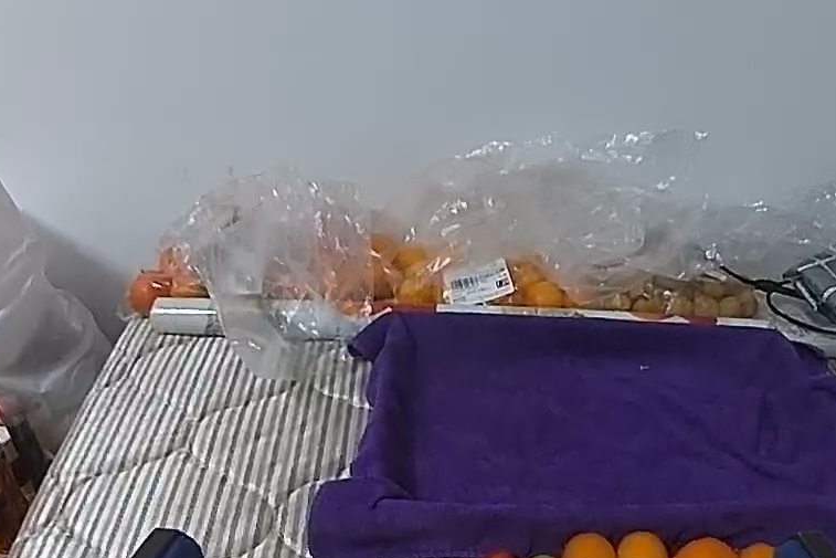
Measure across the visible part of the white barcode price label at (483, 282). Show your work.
Physical span ≈ 6.0 cm
Edge pixels: (444, 290), (512, 277)
Apparent span = √((512 - 444)² + (290 - 277)²) = 69 px
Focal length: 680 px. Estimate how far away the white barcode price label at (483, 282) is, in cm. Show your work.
Depth = focal length · physical span / apparent span = 680 · 6.0 / 69 = 59.1 cm
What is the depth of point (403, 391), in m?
0.48
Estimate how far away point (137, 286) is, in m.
0.55
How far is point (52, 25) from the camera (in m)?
0.51
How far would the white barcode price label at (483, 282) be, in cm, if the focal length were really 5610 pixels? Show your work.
Depth = focal length · physical span / apparent span = 5610 · 6.0 / 69 = 487.8 cm
